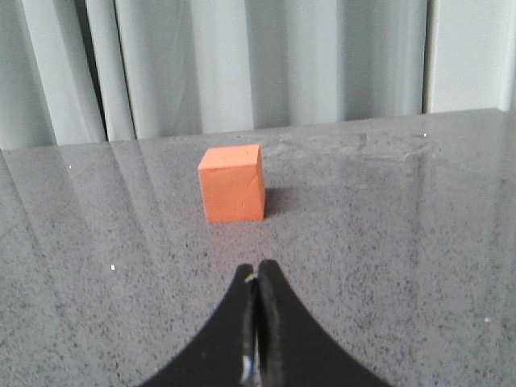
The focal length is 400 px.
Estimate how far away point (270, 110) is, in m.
0.73
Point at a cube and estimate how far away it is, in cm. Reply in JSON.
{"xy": [230, 169], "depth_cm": 38.9}
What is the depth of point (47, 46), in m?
0.70
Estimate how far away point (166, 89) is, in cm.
73.1
